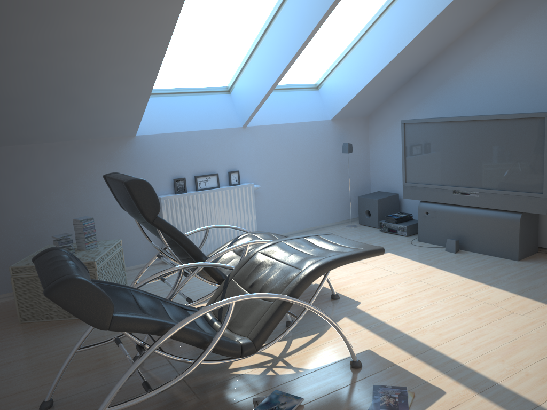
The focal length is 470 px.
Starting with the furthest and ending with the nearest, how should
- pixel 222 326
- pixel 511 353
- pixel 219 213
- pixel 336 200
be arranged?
1. pixel 336 200
2. pixel 219 213
3. pixel 511 353
4. pixel 222 326

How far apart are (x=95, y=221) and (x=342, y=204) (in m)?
3.42

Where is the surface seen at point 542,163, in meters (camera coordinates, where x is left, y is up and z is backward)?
(-2.52, 0.39, -4.43)

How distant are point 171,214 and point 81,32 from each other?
2406 mm

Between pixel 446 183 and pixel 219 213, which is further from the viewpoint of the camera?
pixel 219 213

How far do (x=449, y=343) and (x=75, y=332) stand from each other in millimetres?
2853

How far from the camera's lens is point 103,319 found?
2.17 m

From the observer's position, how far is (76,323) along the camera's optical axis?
157 inches

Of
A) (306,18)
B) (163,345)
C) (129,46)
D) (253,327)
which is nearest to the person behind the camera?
(253,327)

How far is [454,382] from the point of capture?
108 inches

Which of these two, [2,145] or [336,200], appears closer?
[2,145]

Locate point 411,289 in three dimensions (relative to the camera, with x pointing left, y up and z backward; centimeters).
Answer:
(-122, -75, -420)

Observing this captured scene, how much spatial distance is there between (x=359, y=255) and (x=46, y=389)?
2144 mm

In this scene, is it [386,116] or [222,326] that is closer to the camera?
[222,326]

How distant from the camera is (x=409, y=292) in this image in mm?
4121

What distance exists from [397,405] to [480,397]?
472mm

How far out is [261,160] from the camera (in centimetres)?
610

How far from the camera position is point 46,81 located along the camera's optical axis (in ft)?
12.8

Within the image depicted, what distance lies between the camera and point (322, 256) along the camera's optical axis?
9.78ft

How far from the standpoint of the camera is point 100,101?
441 centimetres

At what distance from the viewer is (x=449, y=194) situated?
5279 mm

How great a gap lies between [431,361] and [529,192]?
95.9 inches

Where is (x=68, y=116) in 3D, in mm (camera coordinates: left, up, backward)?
(1939, 839, -4471)
